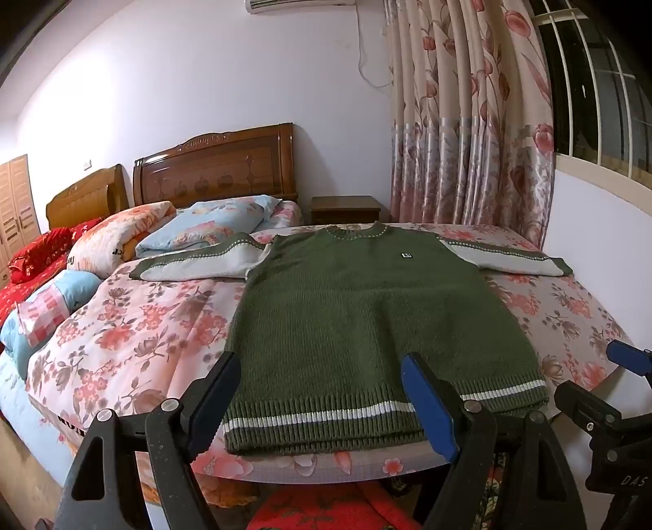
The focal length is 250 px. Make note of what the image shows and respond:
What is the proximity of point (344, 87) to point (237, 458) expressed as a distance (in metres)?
2.03

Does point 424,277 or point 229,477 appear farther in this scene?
point 424,277

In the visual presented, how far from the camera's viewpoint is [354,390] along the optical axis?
0.24 m

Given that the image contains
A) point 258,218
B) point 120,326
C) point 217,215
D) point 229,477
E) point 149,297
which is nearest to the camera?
point 229,477

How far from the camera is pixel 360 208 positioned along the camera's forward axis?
5.211ft

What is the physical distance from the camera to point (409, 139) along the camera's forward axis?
47.09 inches

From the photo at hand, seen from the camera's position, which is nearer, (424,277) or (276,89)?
(424,277)

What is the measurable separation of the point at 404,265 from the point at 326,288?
0.16 m

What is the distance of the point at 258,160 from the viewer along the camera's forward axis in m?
1.64

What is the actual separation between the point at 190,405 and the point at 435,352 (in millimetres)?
274

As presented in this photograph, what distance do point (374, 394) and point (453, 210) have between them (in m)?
0.93

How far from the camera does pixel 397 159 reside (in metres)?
1.42

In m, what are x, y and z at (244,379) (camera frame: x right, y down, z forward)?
(-0.085, 0.106, 0.256)

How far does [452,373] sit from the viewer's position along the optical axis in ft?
0.80

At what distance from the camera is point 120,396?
22.1cm

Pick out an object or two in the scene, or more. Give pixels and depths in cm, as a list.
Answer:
- small green knit sweater (358, 317): 32.9 cm
- wooden headboard (216, 166): 164.6 cm
- nightstand (346, 209): 159.4 cm

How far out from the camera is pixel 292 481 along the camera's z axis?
0.17m

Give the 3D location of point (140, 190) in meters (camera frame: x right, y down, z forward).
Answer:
(-1.583, -0.824, 1.674)
